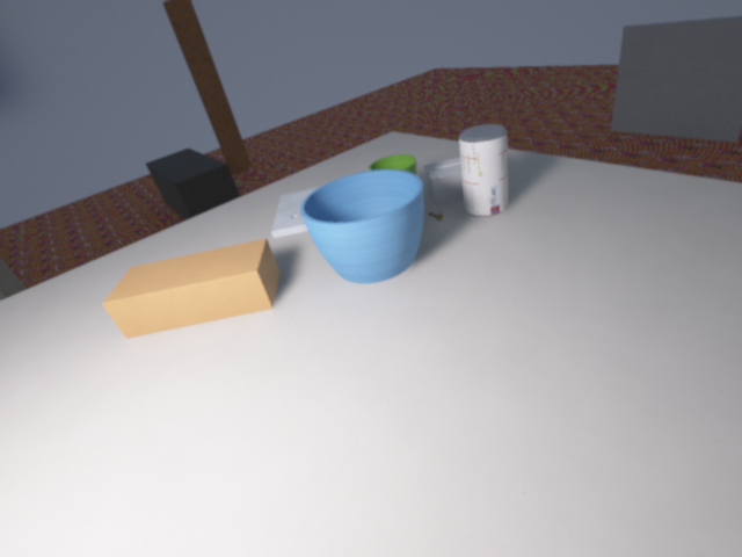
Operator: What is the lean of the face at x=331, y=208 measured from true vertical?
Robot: 8 degrees
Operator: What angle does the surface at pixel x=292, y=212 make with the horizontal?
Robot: 0 degrees
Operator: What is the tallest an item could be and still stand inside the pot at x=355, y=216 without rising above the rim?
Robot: 9.9 centimetres
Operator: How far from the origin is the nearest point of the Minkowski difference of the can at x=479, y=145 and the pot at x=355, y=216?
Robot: 9.1 centimetres
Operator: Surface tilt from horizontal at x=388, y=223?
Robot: 87 degrees
